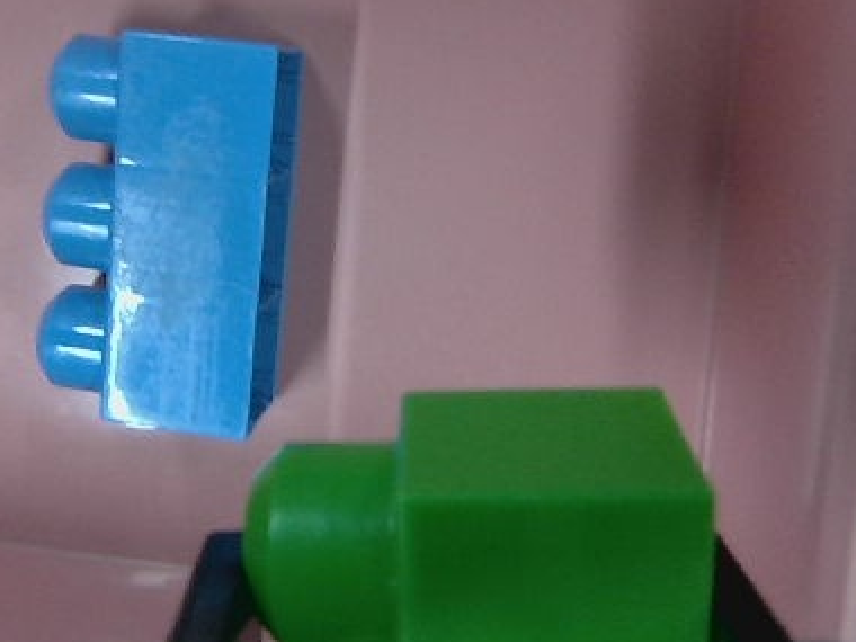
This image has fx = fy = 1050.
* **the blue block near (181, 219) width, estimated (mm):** 60
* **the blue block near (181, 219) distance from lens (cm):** 25
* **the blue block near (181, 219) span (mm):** 95
